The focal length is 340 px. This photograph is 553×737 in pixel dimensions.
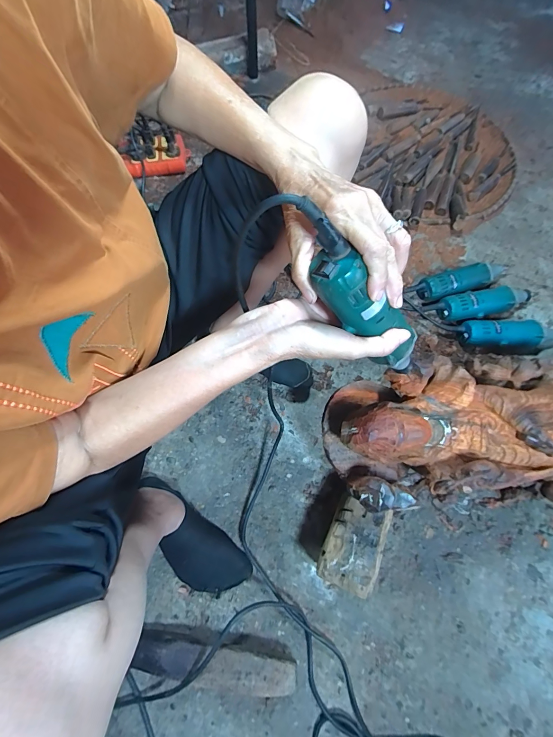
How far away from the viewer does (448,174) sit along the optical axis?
0.861 m

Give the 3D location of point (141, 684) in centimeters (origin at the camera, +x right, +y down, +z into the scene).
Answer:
(-19.0, 44.3, 47.9)

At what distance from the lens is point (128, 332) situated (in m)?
0.346

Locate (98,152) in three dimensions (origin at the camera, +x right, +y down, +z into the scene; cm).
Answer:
(-13.5, -16.4, 24.9)

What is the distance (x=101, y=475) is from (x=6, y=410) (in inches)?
5.08

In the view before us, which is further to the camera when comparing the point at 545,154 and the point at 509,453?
the point at 545,154

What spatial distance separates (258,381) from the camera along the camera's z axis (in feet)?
2.192

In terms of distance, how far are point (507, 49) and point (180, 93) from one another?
4.891 feet

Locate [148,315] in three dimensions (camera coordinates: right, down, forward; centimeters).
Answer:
(-14.3, -5.9, 36.9)

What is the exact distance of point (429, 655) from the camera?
0.518m

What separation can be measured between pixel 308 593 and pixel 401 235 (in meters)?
0.541

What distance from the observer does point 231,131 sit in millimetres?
325

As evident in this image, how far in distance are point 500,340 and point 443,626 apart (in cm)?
50.3

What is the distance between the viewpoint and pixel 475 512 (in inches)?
23.65

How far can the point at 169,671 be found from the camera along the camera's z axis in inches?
17.92

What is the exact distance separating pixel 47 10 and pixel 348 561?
1.899ft

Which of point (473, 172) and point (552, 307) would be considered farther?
point (473, 172)

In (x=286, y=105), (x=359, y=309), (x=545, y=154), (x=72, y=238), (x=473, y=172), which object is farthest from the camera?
(x=545, y=154)

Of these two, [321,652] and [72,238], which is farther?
[321,652]

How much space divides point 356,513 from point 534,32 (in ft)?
5.682

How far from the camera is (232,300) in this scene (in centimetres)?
44.2

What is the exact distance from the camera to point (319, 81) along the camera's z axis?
1.160ft

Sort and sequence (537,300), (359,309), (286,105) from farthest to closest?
(537,300)
(286,105)
(359,309)
